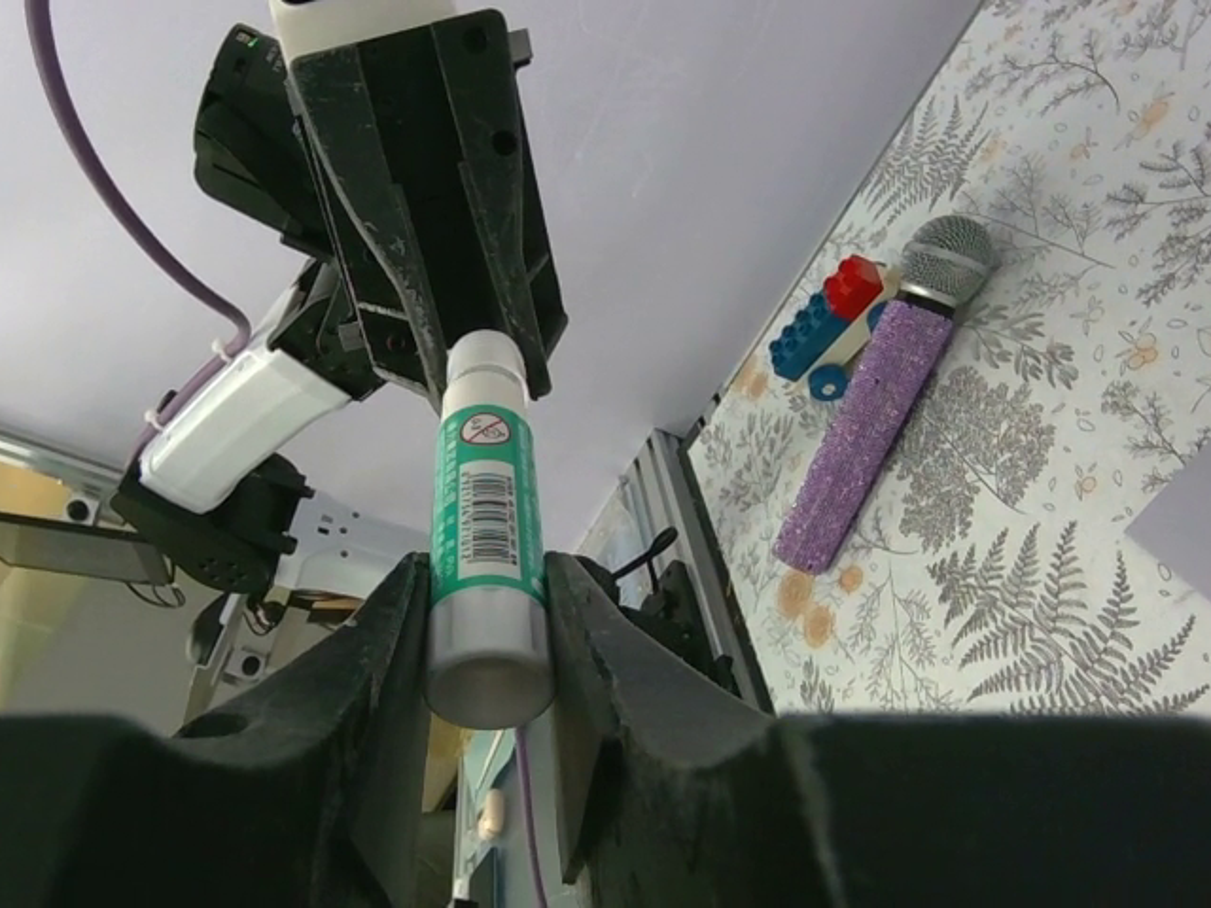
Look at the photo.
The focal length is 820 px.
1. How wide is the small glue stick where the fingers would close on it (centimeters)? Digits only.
1.8
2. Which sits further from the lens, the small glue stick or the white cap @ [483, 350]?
white cap
